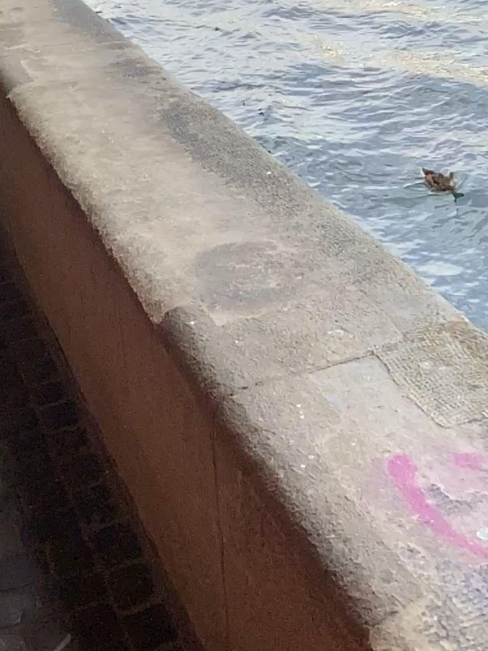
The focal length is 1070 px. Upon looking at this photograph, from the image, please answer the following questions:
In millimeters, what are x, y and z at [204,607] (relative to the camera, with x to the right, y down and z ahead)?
(-62, 443, 1768)

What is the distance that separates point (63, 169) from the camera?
7.18 ft

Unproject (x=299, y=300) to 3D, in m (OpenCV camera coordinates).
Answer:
(0.09, -0.04, 1.64)

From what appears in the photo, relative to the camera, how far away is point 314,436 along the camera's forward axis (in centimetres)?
134

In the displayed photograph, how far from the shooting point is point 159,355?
5.72ft

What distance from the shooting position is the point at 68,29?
3053 mm

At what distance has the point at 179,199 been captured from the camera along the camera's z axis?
199 centimetres

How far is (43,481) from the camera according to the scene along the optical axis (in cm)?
228

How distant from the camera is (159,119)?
2372 millimetres

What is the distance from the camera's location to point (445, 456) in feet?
4.30

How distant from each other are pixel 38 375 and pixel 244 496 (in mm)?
1314

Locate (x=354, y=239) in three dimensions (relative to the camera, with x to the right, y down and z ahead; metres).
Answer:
(0.19, -0.15, 1.81)

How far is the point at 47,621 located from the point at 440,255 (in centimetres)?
93

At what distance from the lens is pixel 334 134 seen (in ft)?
7.27
